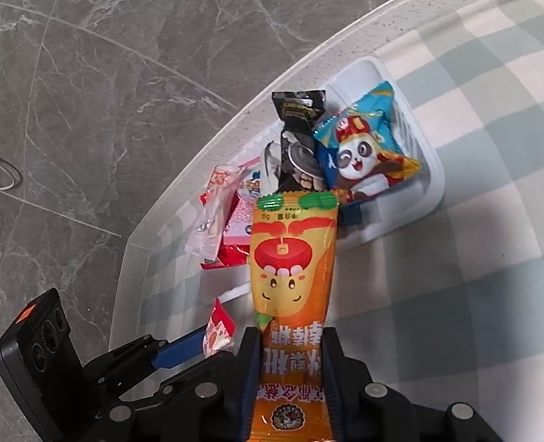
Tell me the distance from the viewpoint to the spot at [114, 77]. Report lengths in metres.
0.300
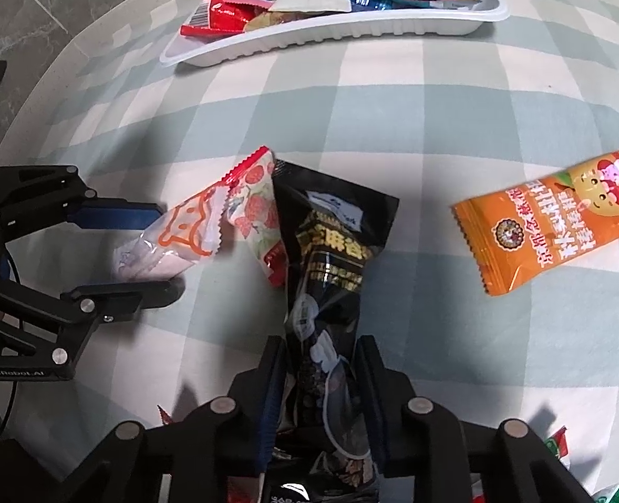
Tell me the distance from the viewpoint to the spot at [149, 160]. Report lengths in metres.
0.213
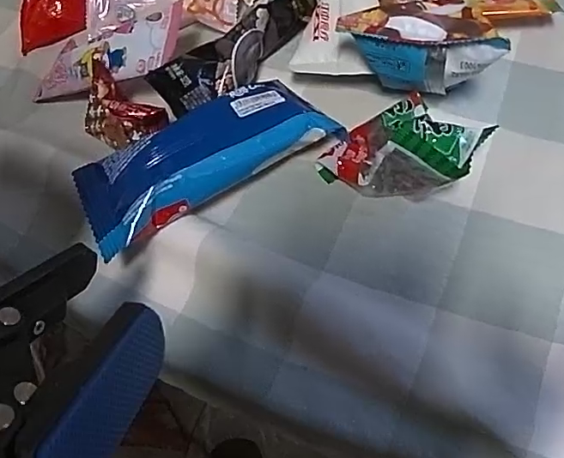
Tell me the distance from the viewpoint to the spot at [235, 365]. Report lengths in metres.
0.221
